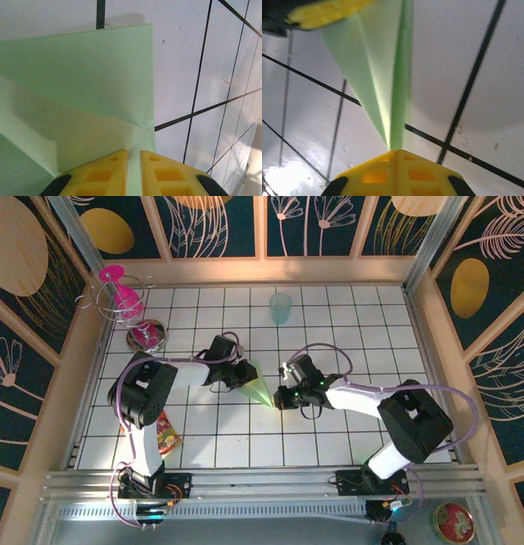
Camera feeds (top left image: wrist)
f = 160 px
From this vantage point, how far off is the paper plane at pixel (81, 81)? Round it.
7 cm
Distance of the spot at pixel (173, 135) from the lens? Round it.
13 cm
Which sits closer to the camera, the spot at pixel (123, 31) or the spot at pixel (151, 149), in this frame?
the spot at pixel (123, 31)
